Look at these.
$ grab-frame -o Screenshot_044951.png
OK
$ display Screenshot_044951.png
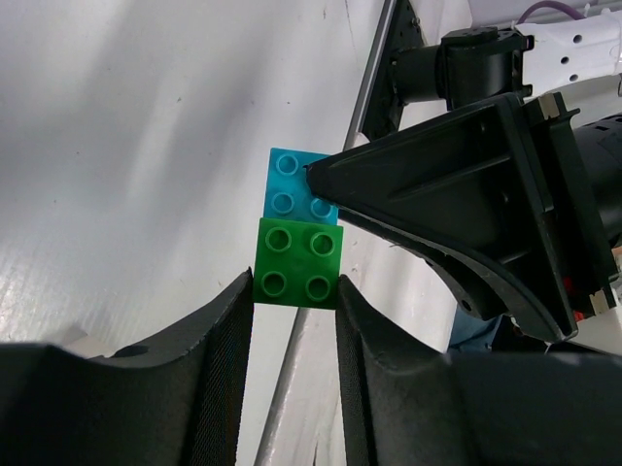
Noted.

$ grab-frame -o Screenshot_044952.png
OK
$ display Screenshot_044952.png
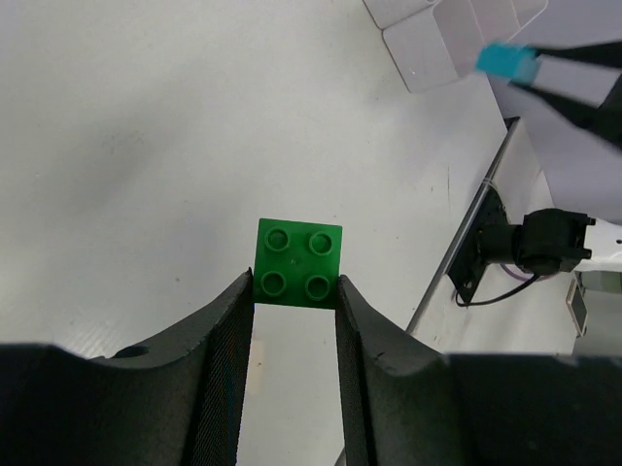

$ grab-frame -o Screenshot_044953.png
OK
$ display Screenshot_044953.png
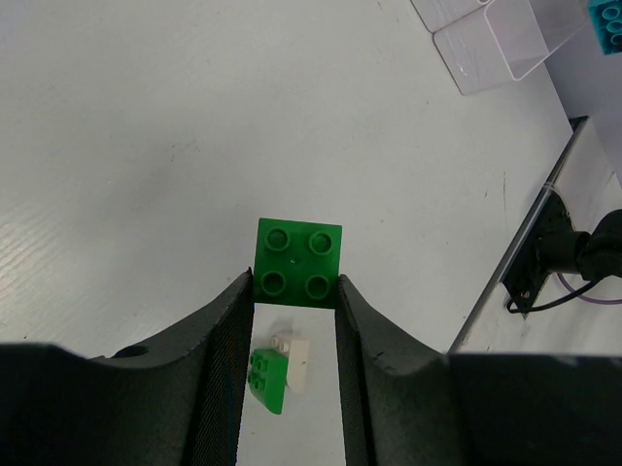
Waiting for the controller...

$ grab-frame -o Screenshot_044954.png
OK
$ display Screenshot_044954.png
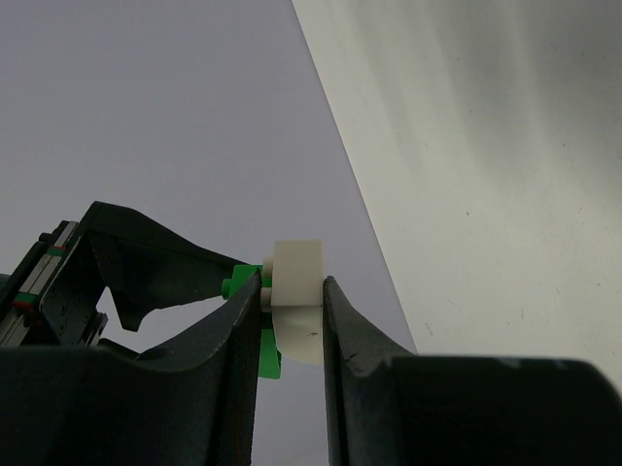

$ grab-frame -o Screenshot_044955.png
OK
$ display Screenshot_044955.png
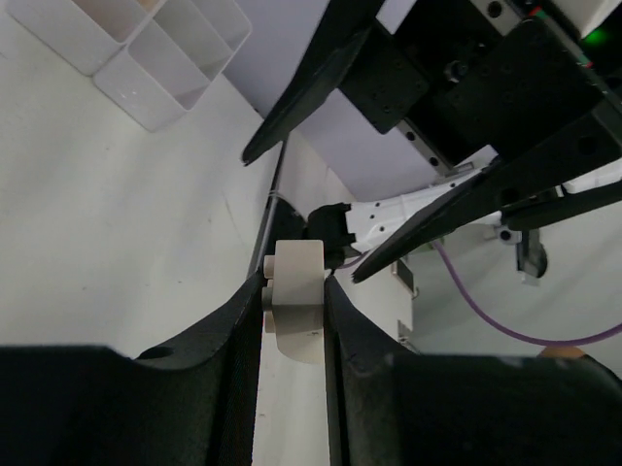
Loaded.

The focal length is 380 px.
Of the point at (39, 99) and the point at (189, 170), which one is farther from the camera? point at (189, 170)
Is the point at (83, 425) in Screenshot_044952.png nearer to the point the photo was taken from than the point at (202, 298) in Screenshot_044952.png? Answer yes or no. yes
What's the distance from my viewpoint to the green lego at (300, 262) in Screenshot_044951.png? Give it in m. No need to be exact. 0.14
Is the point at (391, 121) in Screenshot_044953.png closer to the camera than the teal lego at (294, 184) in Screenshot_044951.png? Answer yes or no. no
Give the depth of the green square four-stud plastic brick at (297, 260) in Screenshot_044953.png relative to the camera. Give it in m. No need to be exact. 0.14
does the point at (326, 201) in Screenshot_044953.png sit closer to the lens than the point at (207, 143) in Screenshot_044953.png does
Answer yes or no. no
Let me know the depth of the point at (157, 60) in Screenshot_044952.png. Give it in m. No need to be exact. 0.30
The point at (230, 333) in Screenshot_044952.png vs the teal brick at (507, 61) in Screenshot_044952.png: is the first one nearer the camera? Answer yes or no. yes
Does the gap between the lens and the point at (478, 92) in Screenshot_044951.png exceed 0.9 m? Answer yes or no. no
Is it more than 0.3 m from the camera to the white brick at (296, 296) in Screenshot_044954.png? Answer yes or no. no
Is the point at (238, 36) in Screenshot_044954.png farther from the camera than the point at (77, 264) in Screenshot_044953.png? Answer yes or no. yes
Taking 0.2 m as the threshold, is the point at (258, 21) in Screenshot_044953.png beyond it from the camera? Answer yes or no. yes
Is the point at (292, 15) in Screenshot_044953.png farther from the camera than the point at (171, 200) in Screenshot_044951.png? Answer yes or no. yes
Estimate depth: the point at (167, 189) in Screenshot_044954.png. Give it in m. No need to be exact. 0.64
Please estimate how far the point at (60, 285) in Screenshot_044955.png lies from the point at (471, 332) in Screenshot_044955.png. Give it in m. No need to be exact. 1.35
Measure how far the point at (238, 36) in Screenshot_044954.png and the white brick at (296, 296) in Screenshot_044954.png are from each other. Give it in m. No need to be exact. 0.58
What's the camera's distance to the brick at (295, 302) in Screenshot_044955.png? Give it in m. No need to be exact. 0.14
